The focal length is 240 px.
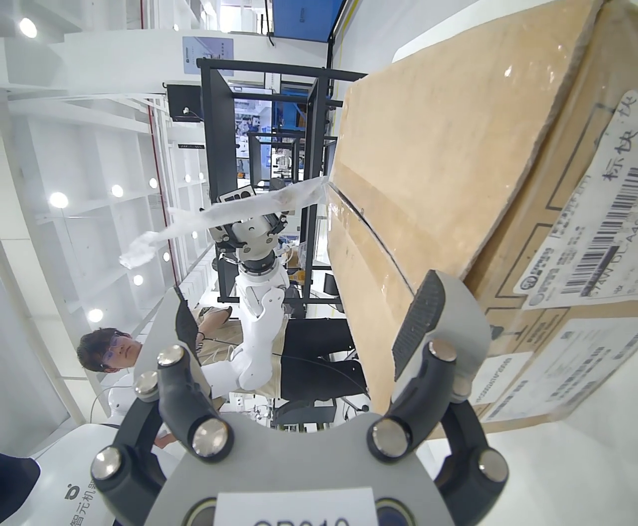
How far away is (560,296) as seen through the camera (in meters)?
0.10

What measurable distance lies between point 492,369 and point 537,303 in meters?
0.05

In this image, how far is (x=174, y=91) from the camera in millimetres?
2855

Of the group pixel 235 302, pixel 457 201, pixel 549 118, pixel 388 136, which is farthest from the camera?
pixel 235 302

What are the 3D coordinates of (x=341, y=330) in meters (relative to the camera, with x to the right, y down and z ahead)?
(0.123, 0.285, 1.046)

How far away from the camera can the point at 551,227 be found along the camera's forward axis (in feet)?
0.27

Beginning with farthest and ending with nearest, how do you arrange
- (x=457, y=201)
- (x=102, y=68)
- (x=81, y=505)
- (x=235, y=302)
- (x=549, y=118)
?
(x=102, y=68) > (x=235, y=302) > (x=81, y=505) > (x=457, y=201) > (x=549, y=118)

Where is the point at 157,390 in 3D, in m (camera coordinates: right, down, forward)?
(-0.048, 0.038, 0.073)

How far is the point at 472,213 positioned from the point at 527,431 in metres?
0.28

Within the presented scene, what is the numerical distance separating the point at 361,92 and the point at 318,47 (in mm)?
3938

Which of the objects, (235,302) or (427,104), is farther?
(235,302)

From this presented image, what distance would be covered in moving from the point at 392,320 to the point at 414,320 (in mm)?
68

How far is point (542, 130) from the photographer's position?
0.07m

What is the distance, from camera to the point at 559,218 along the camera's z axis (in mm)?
80

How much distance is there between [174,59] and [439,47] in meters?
4.16

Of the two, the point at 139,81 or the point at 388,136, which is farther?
the point at 139,81

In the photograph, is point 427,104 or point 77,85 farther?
point 77,85

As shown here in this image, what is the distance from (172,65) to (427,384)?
13.944ft

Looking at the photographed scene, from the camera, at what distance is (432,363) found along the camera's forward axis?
0.07 m

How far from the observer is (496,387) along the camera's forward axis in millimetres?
137

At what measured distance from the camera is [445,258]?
0.11 meters

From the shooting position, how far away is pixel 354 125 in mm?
252

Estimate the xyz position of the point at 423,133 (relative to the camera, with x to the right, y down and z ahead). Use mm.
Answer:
(59, -69, 121)
